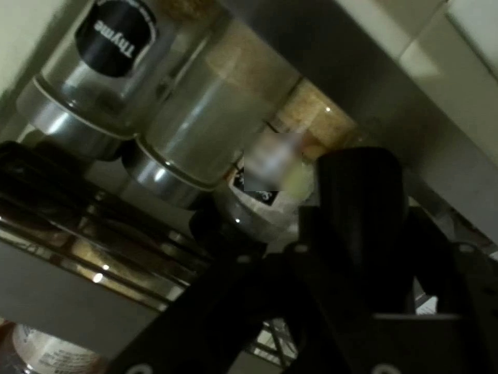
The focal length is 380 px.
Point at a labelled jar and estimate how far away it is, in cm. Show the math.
Pixel: (236, 83)
Edge pixels: (173, 90), (248, 144)
Span in pixels = √((248 − 173)² + (144 − 90)²) = 92 px
True span ≈ 4.0 cm
Distance = focal length × true span / span in pixels = 380 × 4.0 / 92 = 16.5 cm
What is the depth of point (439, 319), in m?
0.096
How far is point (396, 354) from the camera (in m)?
0.073
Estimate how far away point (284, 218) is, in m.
0.184
